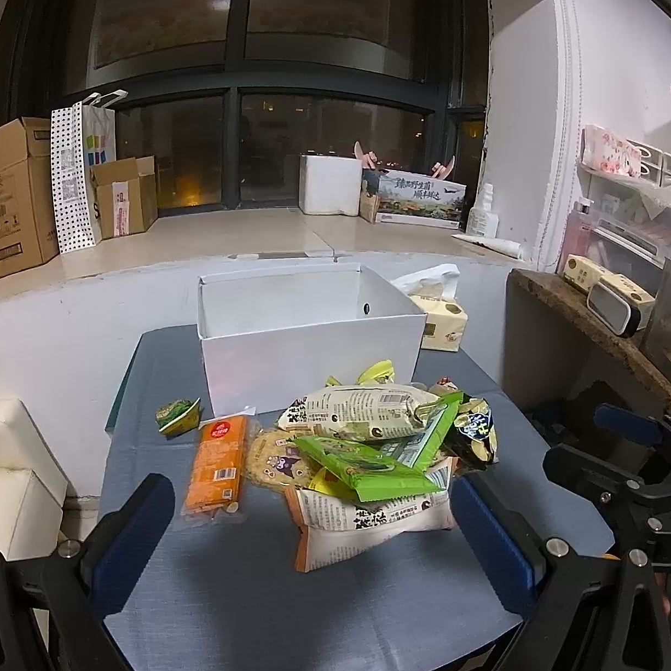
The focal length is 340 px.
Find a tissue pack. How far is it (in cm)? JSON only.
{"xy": [441, 322], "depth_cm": 53.5}
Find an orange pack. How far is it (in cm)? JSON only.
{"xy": [217, 464], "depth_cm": 32.5}
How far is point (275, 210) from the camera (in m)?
0.938
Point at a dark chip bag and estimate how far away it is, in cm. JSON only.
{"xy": [475, 437], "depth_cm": 32.7}
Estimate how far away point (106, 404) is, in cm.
66.2
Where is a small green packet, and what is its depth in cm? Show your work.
Pixel: (179, 416)
Edge pixels: (176, 400), (182, 434)
Size in pixels = √((182 - 176)² + (434 - 400)²) = 35 px
True size ≈ 4.1 cm
Distance from the camera = focal length × true size / size in pixels = 340 × 4.1 / 35 = 39.8 cm
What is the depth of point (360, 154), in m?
0.894
